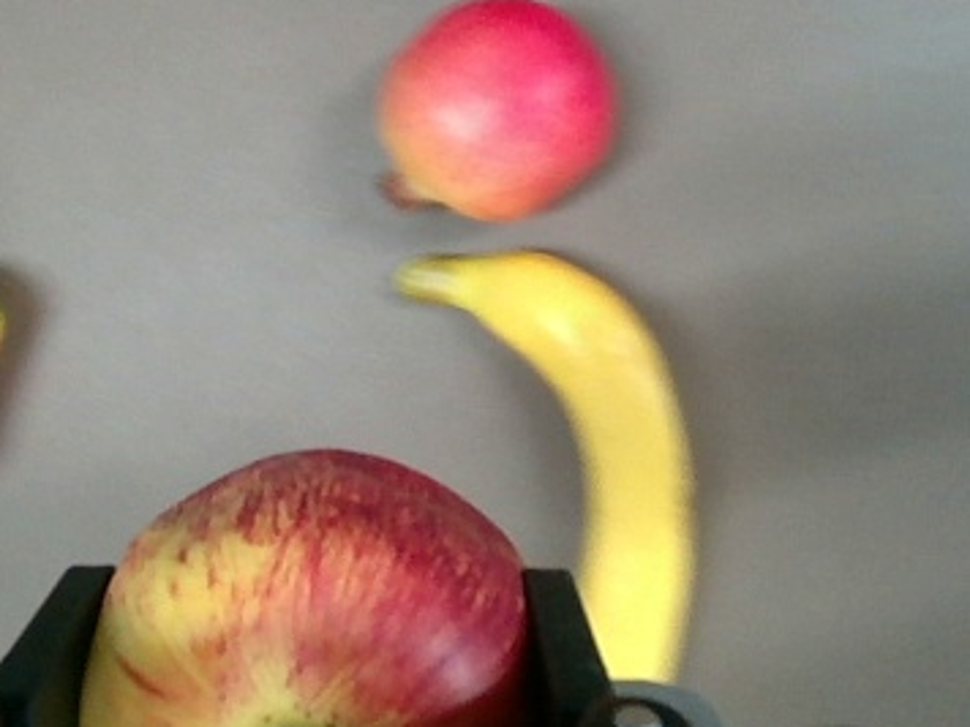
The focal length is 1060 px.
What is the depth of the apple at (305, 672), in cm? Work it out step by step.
Actual span ≈ 5.7 cm
Endpoints: (85, 672), (524, 672)
Span in the image = 524 − 85 = 439 px
Depth = focal length × actual span / span in the image = 1060 × 5.7 / 439 = 13.8 cm
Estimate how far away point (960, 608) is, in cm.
38.3
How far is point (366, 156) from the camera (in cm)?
41.1
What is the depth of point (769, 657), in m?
0.394
